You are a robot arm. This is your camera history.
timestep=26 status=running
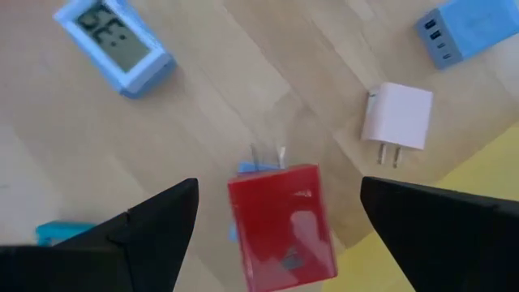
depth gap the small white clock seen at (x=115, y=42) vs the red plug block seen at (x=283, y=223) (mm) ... 39
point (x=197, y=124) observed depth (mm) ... 205
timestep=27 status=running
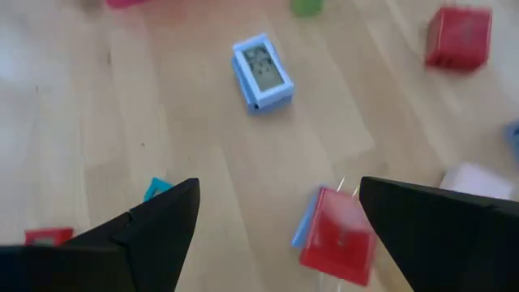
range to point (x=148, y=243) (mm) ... 66
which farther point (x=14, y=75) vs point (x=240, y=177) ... point (x=14, y=75)
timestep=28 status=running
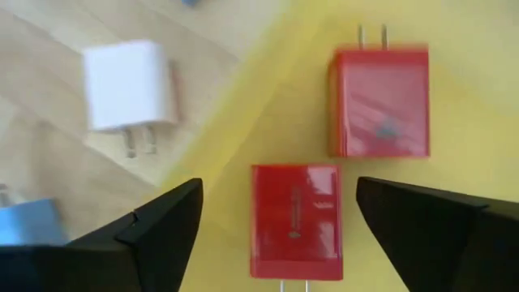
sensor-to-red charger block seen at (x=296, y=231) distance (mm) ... 117
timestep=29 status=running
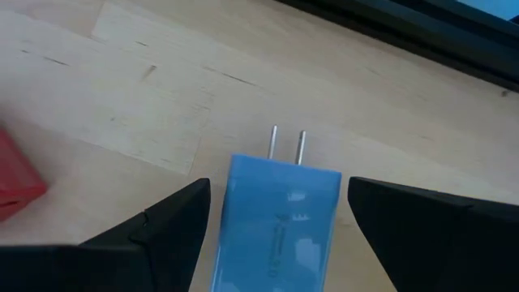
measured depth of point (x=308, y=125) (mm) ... 132
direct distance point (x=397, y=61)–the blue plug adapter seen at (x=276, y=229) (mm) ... 109
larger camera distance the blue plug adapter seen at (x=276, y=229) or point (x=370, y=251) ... point (x=370, y=251)
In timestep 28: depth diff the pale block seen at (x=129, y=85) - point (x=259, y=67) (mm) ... -25
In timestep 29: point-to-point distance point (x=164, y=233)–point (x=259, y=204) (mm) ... 44
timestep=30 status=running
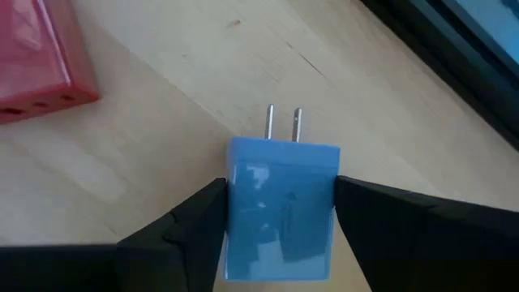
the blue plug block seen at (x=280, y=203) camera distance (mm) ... 98
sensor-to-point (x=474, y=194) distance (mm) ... 150
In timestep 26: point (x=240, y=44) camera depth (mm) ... 209
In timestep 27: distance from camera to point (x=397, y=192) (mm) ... 84
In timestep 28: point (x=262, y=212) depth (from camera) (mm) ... 119
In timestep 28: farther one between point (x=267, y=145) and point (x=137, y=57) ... point (x=267, y=145)
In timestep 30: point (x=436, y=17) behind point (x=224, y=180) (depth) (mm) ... 30
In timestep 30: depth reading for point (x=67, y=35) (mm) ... 97
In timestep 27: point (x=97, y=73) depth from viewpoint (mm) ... 298
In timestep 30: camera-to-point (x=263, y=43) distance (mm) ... 129
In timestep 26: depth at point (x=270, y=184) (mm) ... 127
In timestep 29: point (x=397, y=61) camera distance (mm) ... 139
